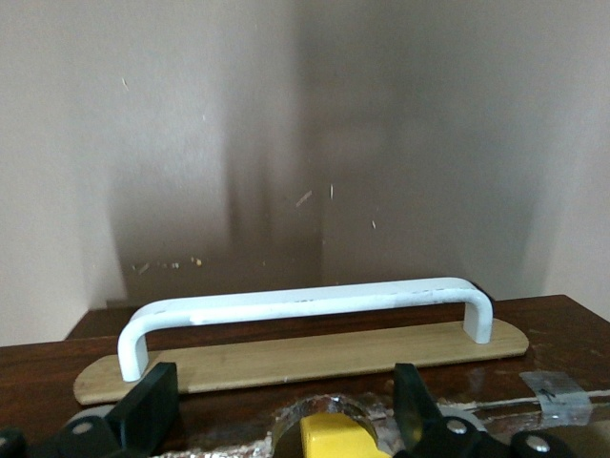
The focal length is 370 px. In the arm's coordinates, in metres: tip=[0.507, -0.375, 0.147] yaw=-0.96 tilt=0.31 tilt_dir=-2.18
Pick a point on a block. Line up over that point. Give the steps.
Block: at (341, 436)
Going straight down, the gripper lands at: (284, 372)
Offset right in the image ≈ 0.021 m
Offset up in the image ≈ -0.017 m
Image right, in the arm's axes = (cos(yaw), sin(yaw)) = (cos(-0.96), sin(-0.96)) = (0.574, -0.819)
Image up, in the arm's axes = (-sin(yaw), cos(yaw)) = (0.819, 0.574)
Move = offset right * image right + offset up * image up = 0.021 * (0.574, -0.819) + (-0.017) * (0.819, 0.574) = (-0.002, -0.027) m
Target = tip + move = (0.507, -0.375) + (-0.002, -0.027) = (0.505, -0.402) m
Length of the move = sqrt((-0.002)^2 + (-0.027)^2) = 0.027 m
Lined up before the move (within 0.02 m)? 0.027 >= 0.02, so no
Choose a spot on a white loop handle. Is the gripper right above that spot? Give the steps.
White loop handle: at (305, 310)
Going straight down, the gripper lands at: (284, 372)
Offset right in the image ≈ 0.010 m
Offset up in the image ≈ 0.030 m
Image right, in the arm's axes = (cos(yaw), sin(yaw)) = (cos(-0.96), sin(-0.96)) = (0.574, -0.819)
Image up, in the arm's axes = (-sin(yaw), cos(yaw)) = (0.819, 0.574)
Move = offset right * image right + offset up * image up = 0.010 * (0.574, -0.819) + 0.030 * (0.819, 0.574) = (0.030, 0.009) m
Target = tip + move = (0.507, -0.375) + (0.030, 0.009) = (0.537, -0.366) m
Length of the move = sqrt(0.030^2 + 0.009^2) = 0.031 m
Lined up (within 0.02 m)? 0.031 >= 0.02, so no
